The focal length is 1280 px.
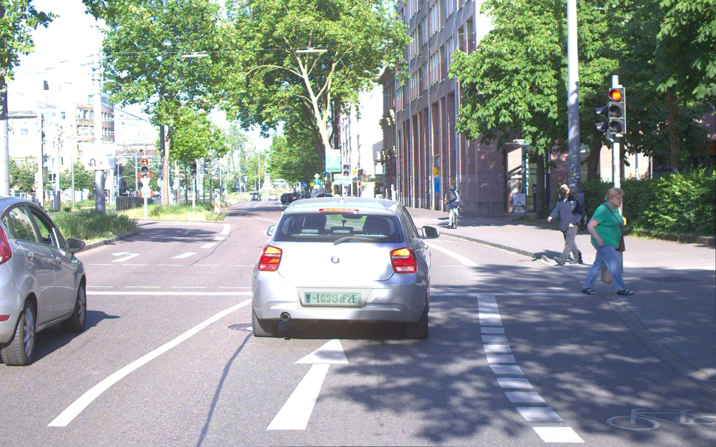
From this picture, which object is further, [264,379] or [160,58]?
[160,58]

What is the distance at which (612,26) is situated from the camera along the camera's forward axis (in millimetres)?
43648

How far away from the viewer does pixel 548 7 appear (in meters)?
44.1

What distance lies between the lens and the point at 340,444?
308 inches

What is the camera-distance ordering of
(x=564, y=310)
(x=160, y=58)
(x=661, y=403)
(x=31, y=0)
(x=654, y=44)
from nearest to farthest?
1. (x=661, y=403)
2. (x=564, y=310)
3. (x=31, y=0)
4. (x=654, y=44)
5. (x=160, y=58)

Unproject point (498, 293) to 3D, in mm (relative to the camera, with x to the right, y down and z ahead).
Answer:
(2111, 1099, 18943)

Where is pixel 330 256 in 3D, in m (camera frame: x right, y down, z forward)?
(-0.23, 0.35, 12.20)

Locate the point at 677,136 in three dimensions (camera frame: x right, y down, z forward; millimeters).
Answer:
(10702, -2716, 42456)

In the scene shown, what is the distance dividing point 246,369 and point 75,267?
95.3 inches

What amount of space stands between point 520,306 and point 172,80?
5491 centimetres

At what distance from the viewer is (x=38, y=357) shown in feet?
35.2

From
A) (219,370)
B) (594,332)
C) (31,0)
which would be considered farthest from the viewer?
(31,0)

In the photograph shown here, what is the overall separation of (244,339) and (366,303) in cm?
155

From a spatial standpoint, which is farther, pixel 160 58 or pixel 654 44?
pixel 160 58

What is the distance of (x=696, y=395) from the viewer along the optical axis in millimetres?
9696

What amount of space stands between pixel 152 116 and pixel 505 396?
67.1 m

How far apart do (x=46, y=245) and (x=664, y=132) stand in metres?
33.9

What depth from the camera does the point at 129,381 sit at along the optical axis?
10276 mm

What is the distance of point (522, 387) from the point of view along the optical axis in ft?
33.3

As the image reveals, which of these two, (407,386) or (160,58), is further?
(160,58)

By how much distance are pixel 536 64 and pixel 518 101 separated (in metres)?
1.38

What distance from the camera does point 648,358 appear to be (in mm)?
11843

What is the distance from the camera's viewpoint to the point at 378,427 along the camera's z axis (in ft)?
27.4
